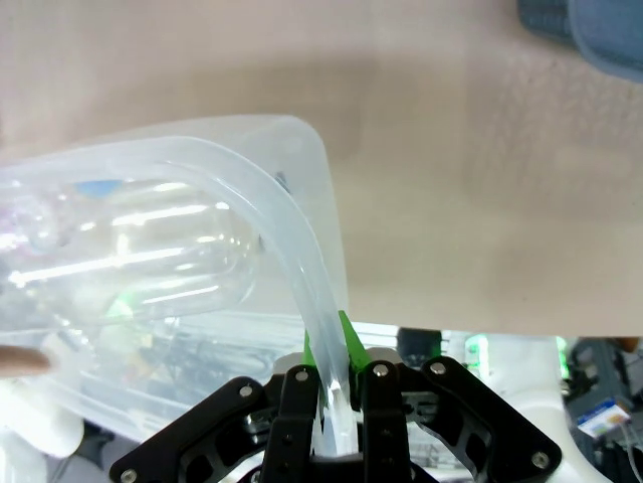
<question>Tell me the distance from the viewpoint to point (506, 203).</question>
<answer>29.3cm</answer>
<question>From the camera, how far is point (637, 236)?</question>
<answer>27.1cm</answer>
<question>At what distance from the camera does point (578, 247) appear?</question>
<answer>29.7cm</answer>
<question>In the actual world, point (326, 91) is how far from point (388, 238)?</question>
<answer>14.7cm</answer>
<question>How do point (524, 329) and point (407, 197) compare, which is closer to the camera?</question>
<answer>Point (407, 197)</answer>
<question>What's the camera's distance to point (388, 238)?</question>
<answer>34.1cm</answer>
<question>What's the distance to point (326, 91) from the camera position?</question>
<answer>27.5cm</answer>
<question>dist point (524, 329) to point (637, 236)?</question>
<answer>16.7cm</answer>
